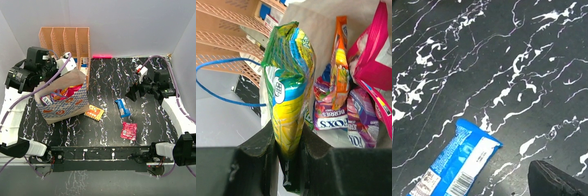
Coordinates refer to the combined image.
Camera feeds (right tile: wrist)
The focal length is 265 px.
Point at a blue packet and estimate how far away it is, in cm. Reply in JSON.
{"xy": [457, 166], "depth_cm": 30.7}
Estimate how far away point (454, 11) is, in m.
0.373
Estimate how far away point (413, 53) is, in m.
0.365
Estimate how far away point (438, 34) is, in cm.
36.8
